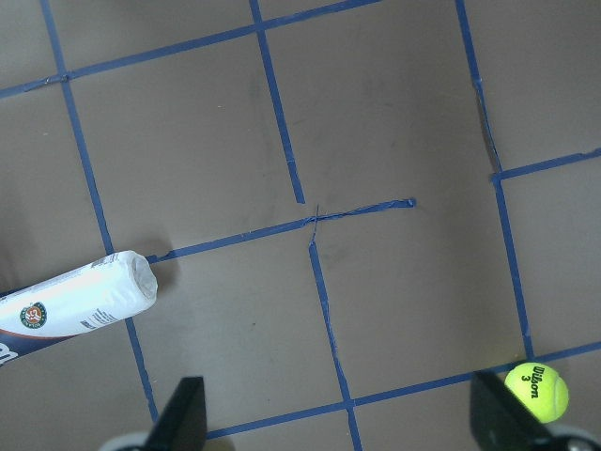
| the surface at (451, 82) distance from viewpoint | 52 centimeters |
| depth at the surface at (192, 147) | 53 centimeters |
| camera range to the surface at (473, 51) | 52 centimeters |
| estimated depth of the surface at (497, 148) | 53 centimeters |
